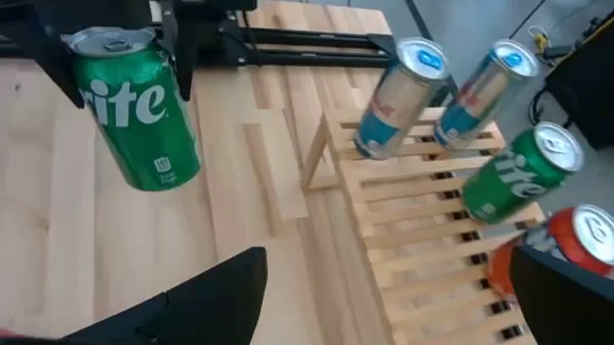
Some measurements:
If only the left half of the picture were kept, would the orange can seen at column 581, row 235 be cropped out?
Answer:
yes
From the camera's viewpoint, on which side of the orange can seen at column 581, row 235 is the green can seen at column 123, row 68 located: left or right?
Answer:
left
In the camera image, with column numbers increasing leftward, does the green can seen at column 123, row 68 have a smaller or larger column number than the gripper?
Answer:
larger
